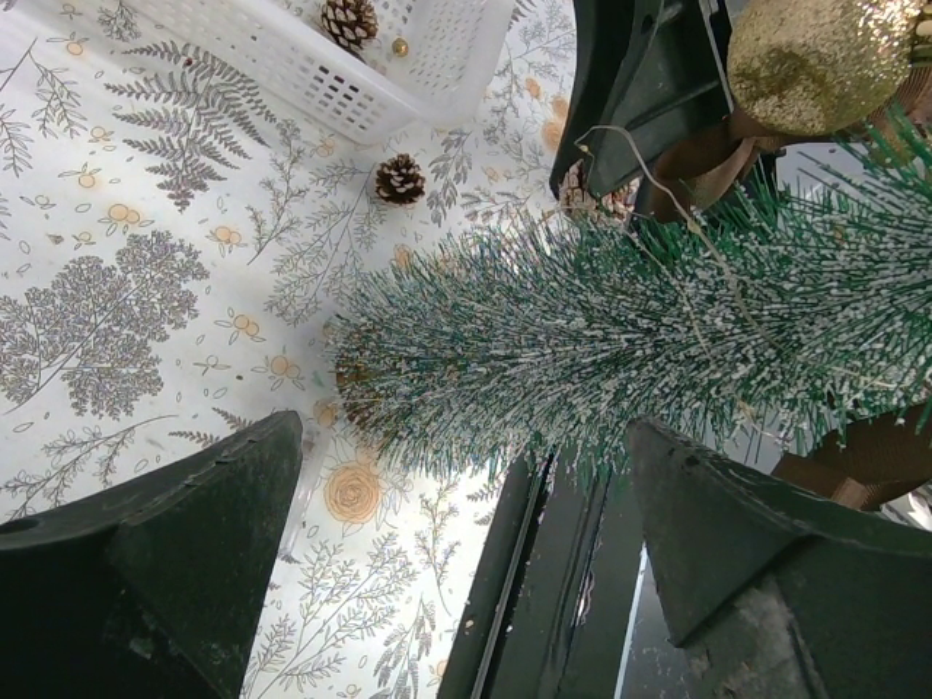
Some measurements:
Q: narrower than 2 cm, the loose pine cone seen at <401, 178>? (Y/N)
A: N
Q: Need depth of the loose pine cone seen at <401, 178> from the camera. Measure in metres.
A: 0.423 m
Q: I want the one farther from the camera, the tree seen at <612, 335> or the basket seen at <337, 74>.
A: the basket
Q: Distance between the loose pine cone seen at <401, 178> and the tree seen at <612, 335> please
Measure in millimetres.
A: 283 mm
